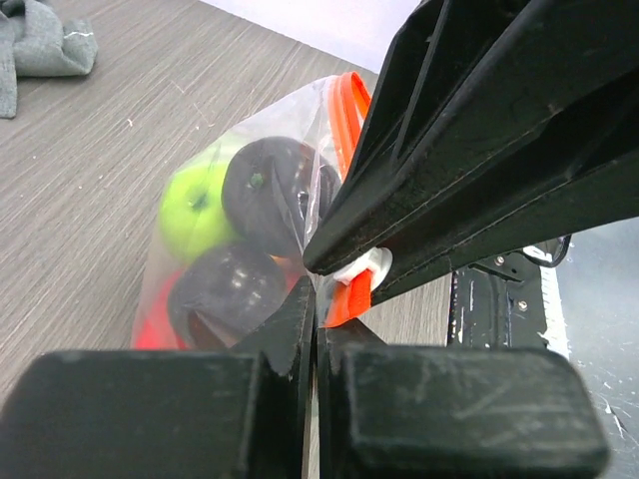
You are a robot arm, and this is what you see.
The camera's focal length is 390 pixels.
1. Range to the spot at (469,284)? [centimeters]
~42.3 centimeters
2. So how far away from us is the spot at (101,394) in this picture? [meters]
~0.032 meters
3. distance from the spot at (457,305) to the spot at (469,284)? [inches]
~1.4 inches
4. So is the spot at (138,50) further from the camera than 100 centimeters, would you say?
no
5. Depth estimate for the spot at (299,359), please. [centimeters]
~7.5 centimeters
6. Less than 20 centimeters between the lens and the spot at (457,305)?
no
